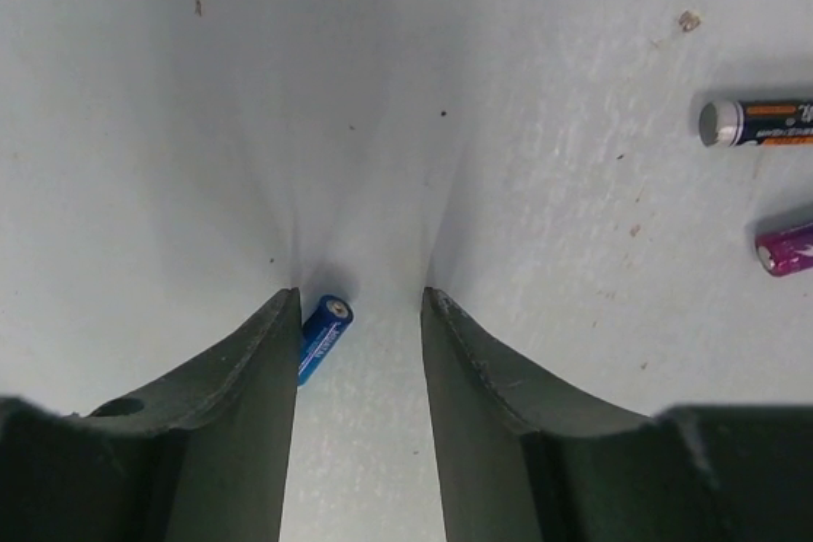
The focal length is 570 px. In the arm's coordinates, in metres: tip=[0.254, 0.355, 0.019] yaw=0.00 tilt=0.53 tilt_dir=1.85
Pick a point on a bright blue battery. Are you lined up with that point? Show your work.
Bright blue battery: at (331, 321)
Where the gripper would land: (362, 296)
Error right in the image ≈ -0.007 m
Error up in the image ≈ -0.005 m
Image right, in the arm's axes = (cos(yaw), sin(yaw)) = (cos(0.00), sin(0.00)) = (1.000, 0.000)
Image up, in the arm's axes = (-sin(yaw), cos(yaw)) = (0.000, 1.000)
Move = error right × image right + error up × image up = -0.007 × (1.000, 0.000) + (-0.005) × (0.000, 1.000) = (-0.007, -0.005) m
Target = tip + move = (0.254, 0.355) + (-0.007, -0.005) = (0.247, 0.350) m
Distance to move = √((-0.007)² + (-0.005)²) = 0.009 m
Lined up (within 0.02 m)? 0.009 < 0.02, so yes
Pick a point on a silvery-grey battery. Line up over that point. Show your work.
Silvery-grey battery: at (729, 124)
Where the gripper would land: (362, 296)
Error right in the image ≈ 0.079 m
Error up in the image ≈ 0.049 m
Image right, in the arm's axes = (cos(yaw), sin(yaw)) = (cos(0.00), sin(0.00)) = (1.000, 0.000)
Image up, in the arm's axes = (-sin(yaw), cos(yaw)) = (0.000, 1.000)
Move = error right × image right + error up × image up = 0.079 × (1.000, 0.000) + 0.049 × (0.000, 1.000) = (0.079, 0.049) m
Target = tip + move = (0.254, 0.355) + (0.079, 0.049) = (0.333, 0.404) m
Distance to move = √(0.079² + 0.049²) = 0.093 m
Lined up before moving (within 0.02 m)? 0.093 ≥ 0.02, so no
